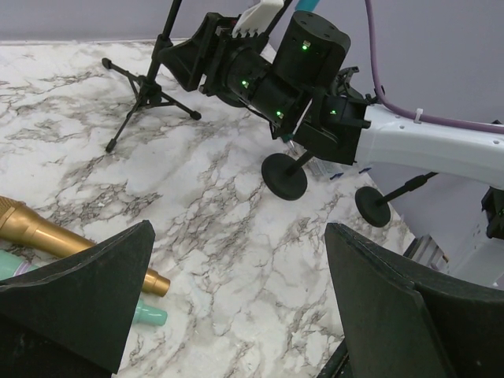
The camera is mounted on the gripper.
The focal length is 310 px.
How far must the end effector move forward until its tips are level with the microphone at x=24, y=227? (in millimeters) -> 110 mm
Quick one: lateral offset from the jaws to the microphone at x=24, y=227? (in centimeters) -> left 25.4 cm
